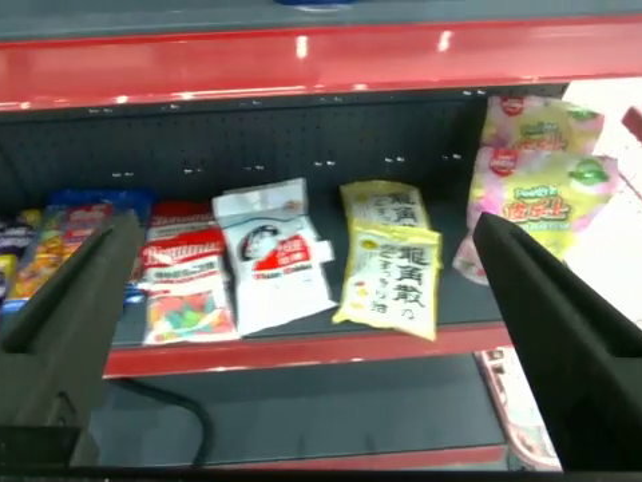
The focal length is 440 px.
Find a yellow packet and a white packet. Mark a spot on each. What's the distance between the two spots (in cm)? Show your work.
Yellow packet: at (388, 255), depth ≈ 66.0 cm
White packet: at (273, 255), depth ≈ 63.8 cm
Difference across the image ≈ 17.2 cm
Depth difference = 66.0 - 63.8 = 2.2 cm
Straight-line distance = √(difference across the image² + depth difference²) = √(17.2² + 2.2²) = 17.3 cm
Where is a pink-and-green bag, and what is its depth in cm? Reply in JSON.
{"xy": [534, 174], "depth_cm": 55.8}
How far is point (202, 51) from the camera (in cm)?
27.5
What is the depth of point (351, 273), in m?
0.639
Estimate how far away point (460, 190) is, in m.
0.773
